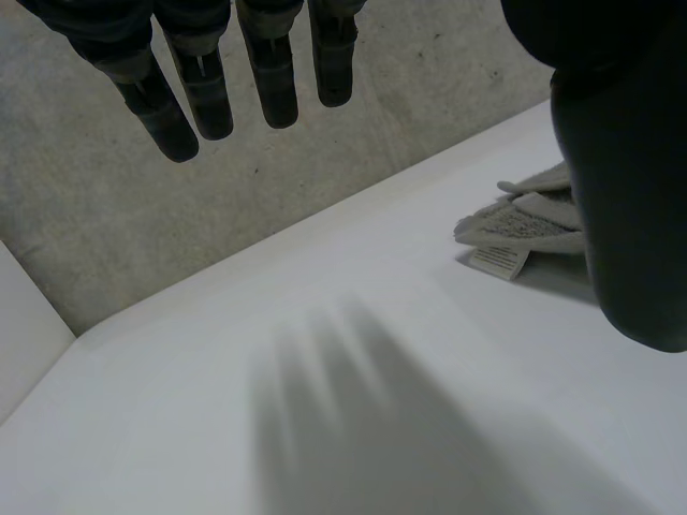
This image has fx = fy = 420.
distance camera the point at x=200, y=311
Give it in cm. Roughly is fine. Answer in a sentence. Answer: The point at x=200, y=311 is at a depth of 49 centimeters.
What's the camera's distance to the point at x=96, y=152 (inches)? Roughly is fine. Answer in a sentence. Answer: Relative to the camera, the point at x=96, y=152 sits at a depth of 23 inches.
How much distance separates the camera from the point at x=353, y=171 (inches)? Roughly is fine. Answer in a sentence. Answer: In this image, the depth of the point at x=353, y=171 is roughly 27 inches.
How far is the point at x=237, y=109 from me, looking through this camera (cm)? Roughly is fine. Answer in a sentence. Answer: The point at x=237, y=109 lies at roughly 61 centimeters from the camera.
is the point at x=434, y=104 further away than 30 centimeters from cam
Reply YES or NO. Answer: YES
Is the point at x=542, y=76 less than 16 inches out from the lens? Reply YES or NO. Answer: NO
